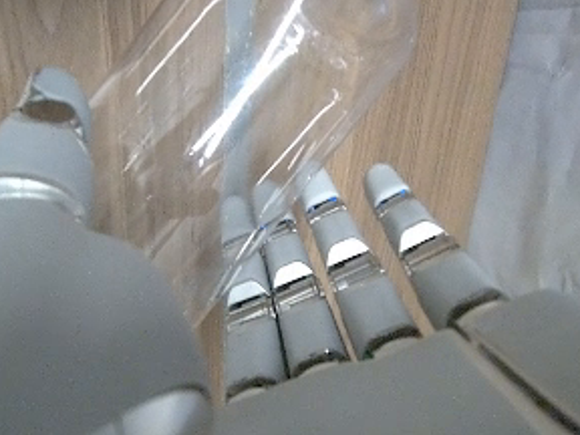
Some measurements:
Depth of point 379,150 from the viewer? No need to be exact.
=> That's 36 cm.
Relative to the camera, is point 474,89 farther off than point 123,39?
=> yep
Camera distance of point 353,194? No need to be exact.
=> It's about 35 cm away.
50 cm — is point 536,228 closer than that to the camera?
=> yep
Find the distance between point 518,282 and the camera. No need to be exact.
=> It's 42 cm away.
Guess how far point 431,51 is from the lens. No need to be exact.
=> It's about 36 cm away.
